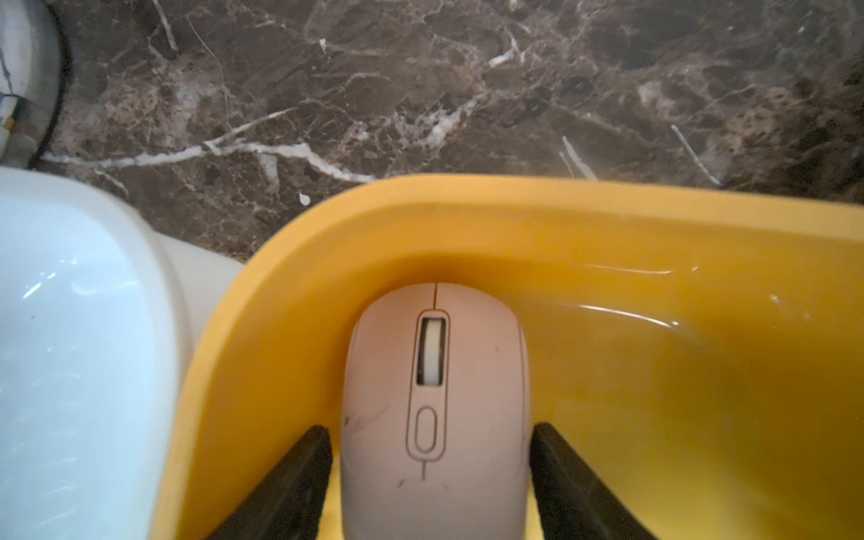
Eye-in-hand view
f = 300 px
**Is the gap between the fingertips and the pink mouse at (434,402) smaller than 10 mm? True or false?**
False

